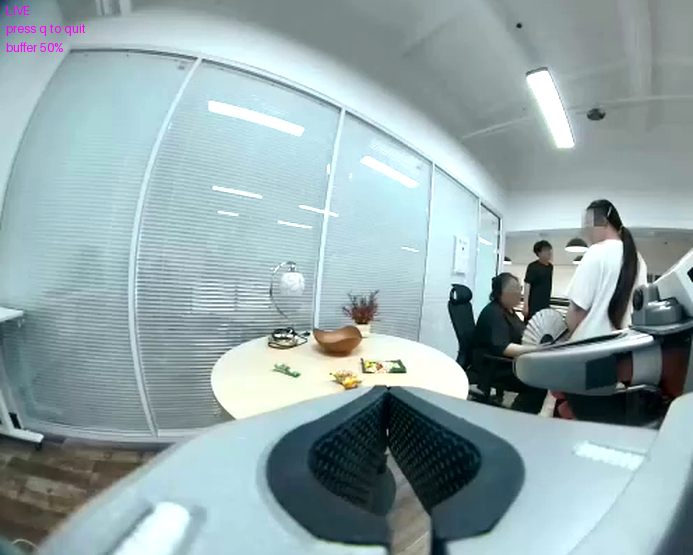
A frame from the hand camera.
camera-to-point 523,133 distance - 2.07 m.
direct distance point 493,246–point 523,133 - 1.82 m.
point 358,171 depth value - 1.53 m.
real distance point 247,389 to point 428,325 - 1.85 m.
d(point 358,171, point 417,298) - 1.23 m.
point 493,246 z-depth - 2.85 m.
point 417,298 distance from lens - 1.91 m.
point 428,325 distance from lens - 2.02 m.
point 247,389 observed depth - 0.57 m.
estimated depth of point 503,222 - 3.00 m.
